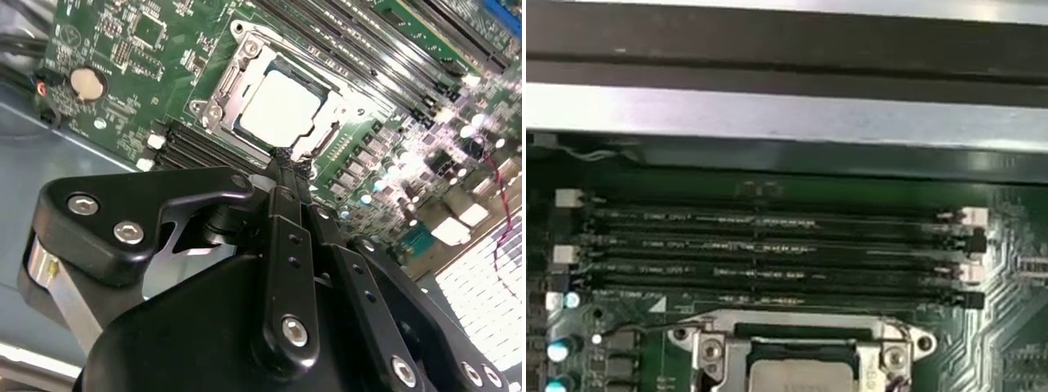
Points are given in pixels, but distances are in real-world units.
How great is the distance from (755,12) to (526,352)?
19.1cm

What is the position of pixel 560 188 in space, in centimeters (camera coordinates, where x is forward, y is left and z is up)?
(23.2, 8.7, 0.3)

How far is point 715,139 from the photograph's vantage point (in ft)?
0.295

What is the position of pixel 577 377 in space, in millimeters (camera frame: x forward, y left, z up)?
(228, 80, -69)

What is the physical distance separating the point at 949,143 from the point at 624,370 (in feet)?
0.573

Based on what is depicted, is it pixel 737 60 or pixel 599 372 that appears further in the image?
pixel 599 372

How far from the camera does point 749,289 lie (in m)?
0.232

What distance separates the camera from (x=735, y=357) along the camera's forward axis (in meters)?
0.223

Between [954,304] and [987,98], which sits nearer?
[987,98]

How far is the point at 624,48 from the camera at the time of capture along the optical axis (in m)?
0.086

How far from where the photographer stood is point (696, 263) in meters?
0.232

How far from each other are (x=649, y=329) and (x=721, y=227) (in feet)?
0.158

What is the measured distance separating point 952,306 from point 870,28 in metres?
0.171

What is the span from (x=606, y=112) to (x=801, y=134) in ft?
0.092

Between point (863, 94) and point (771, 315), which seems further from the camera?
point (771, 315)

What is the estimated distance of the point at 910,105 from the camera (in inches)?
3.46

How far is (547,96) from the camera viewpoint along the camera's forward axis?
86 mm

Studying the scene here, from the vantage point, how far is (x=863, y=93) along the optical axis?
0.088m

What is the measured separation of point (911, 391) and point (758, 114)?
0.178 m

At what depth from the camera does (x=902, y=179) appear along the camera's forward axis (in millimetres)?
233

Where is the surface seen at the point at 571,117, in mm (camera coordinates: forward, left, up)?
(86, 31, 11)
